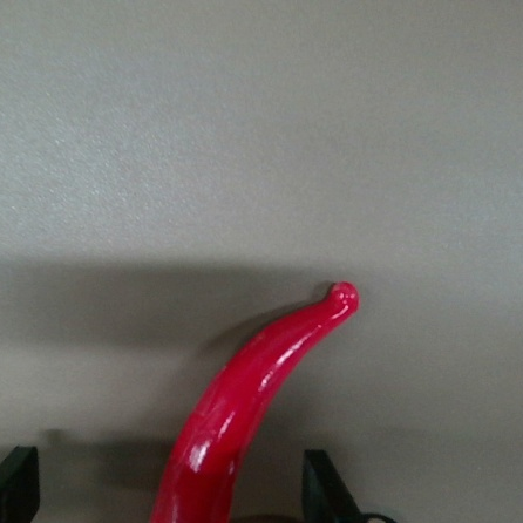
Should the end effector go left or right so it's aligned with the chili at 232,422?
Right.
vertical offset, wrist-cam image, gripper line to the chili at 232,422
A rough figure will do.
Up 2 cm.
